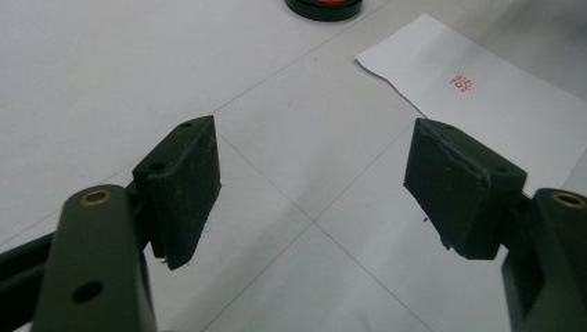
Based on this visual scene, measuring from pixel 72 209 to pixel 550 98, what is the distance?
11.01 inches

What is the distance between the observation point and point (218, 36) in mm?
226

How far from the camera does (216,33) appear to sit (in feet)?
0.75

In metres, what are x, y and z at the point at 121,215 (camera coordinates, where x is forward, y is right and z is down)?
(0.065, -0.037, 0.011)

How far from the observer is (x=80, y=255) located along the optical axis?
5.4 cm

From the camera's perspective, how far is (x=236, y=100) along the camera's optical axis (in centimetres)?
19.3

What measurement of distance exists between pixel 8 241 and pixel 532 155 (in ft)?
0.93

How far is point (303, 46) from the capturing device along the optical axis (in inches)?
8.93

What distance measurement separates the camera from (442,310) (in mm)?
134

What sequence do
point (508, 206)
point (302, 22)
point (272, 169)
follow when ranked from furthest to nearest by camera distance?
point (302, 22) > point (272, 169) > point (508, 206)

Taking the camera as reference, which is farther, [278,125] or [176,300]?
[278,125]

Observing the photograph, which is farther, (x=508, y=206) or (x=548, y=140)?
(x=548, y=140)

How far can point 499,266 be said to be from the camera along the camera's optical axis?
146mm

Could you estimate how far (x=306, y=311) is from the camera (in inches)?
5.12

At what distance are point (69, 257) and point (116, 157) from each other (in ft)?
0.42

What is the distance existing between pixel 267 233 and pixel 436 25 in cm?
22.8

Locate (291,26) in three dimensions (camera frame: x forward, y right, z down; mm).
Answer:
(238, -2, -111)
